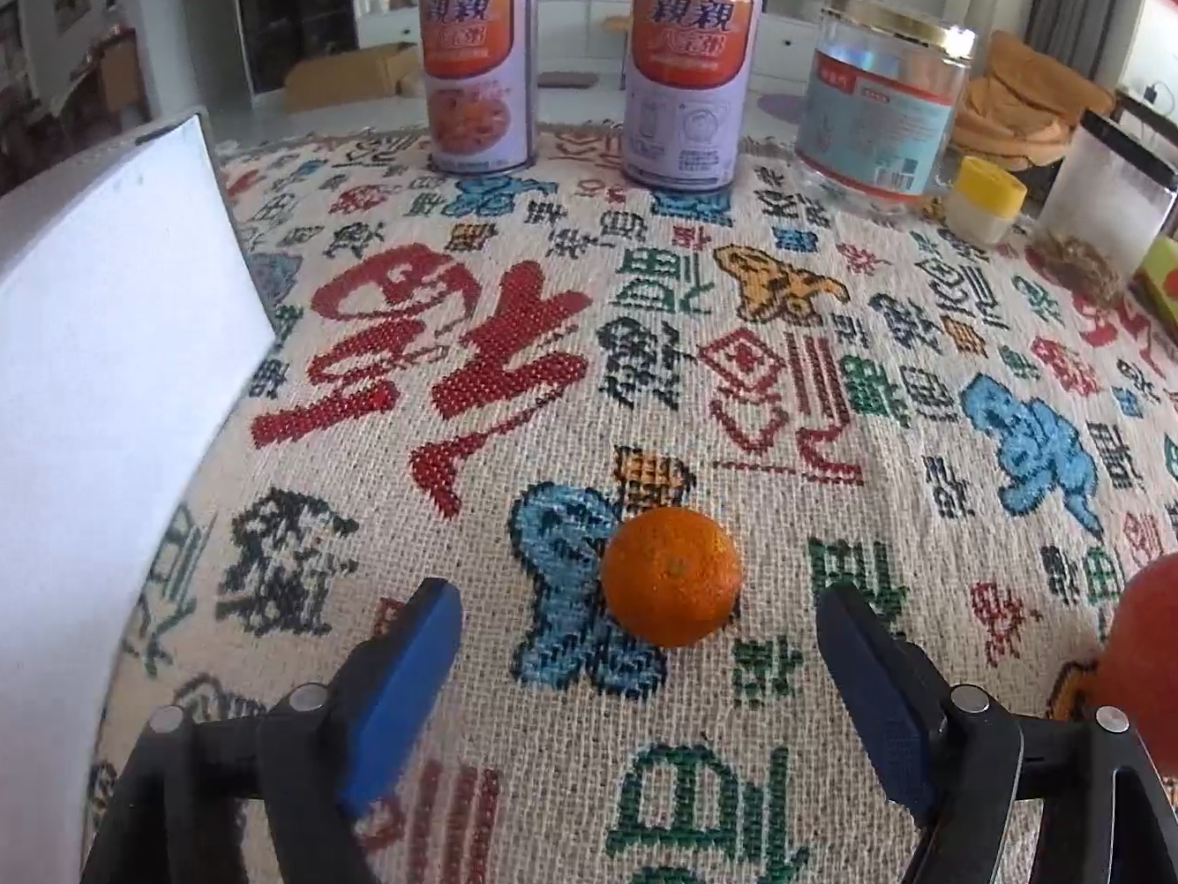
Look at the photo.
(1) Compared with the gold lid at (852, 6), is the small round orange tangerine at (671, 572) on the right or the left in the picture?
A. left
B. right
Solution: A
(2) Going by the photo, to move the small round orange tangerine to where the small yellow-lidded jar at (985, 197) is, would you go right or left?
A. right
B. left
Solution: A
(3) To get the gold lid to the small yellow-lidded jar, which way does it have to go in the frame: down or up?
A. up
B. down
Solution: B
(4) Is the 2 centimeters opening of the gripper wide enough for the small round orange tangerine?
A. Yes
B. No
Solution: B
(5) With respect to the small yellow-lidded jar, does the small round orange tangerine appear down or up in the frame?
A. down
B. up
Solution: A
(6) The gold lid is fixed in place. Closer to the camera or farther from it: which way does the small round orange tangerine have to go to reach it?
A. closer
B. farther
Solution: B
